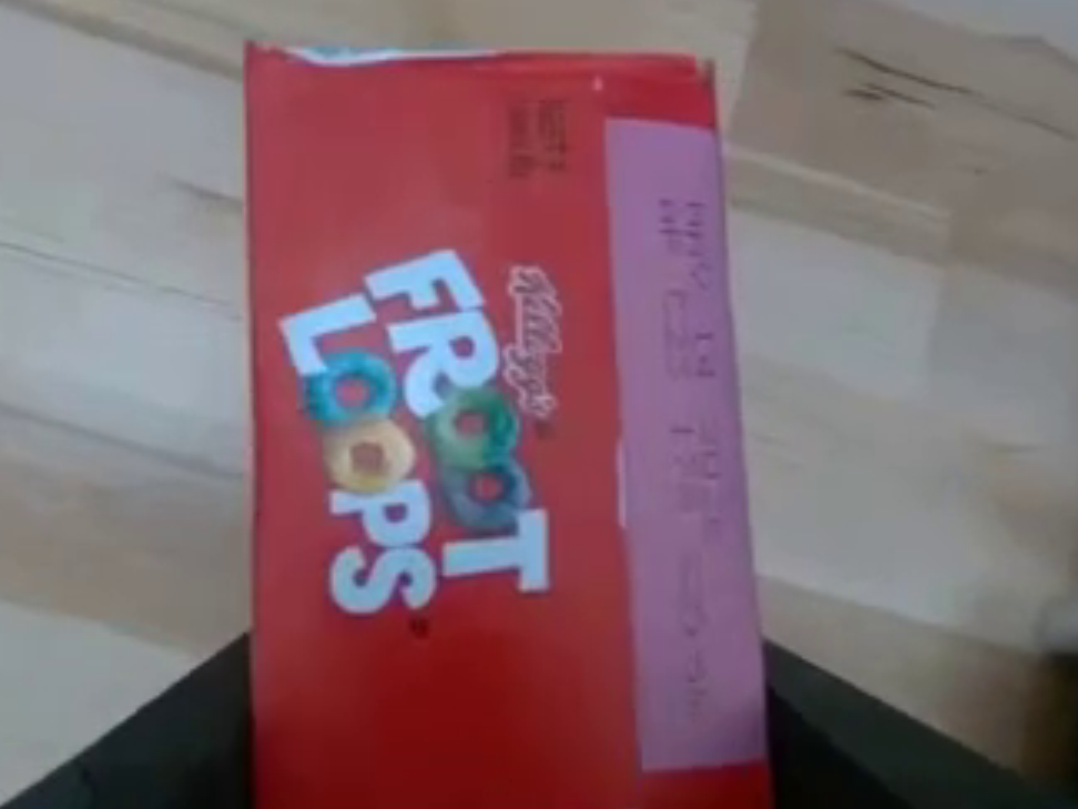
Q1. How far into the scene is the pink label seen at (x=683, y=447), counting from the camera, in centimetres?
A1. 8.8 cm.

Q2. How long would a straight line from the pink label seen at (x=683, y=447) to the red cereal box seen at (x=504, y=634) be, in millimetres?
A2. 21 mm.

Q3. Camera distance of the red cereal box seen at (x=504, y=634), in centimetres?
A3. 8.5 cm.

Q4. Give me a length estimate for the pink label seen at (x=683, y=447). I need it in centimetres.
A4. 5.4 cm.

